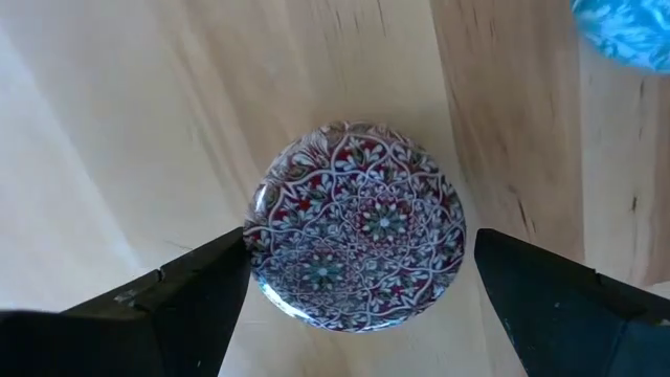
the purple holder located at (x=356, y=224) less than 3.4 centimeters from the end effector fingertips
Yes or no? Yes
